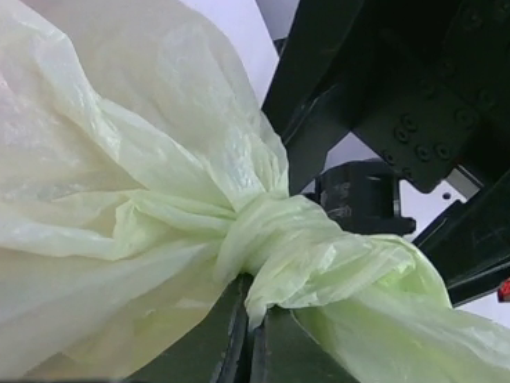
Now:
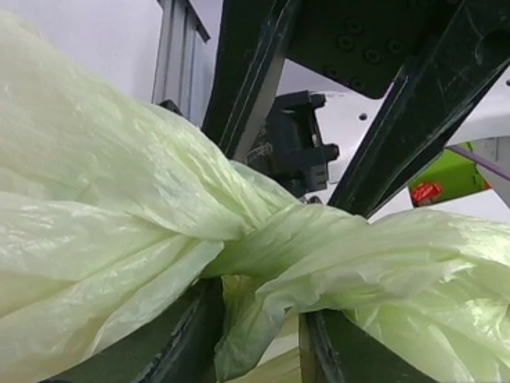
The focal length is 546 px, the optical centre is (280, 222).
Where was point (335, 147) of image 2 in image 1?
[412, 221]
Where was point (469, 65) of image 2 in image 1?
moved
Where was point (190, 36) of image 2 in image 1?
hidden
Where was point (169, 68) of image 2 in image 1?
hidden
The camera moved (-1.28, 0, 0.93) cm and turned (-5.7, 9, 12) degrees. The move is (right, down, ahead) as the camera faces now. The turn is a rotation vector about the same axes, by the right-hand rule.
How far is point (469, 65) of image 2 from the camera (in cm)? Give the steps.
In image 1: it moved, so can't triangulate
Estimated depth ≈ 12.8 cm
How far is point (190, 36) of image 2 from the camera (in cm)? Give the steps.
In image 1: hidden, so can't triangulate
Estimated depth ≈ 67.5 cm
